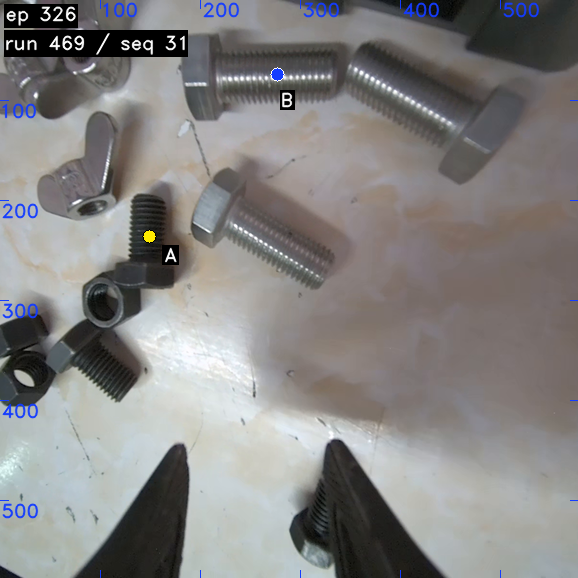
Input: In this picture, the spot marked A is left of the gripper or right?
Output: left
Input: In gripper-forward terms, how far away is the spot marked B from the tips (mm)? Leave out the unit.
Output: 61
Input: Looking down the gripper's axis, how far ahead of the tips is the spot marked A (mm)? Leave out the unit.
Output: 56
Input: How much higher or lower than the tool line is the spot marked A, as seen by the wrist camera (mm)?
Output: up: 47
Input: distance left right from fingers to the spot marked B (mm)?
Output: right: 5
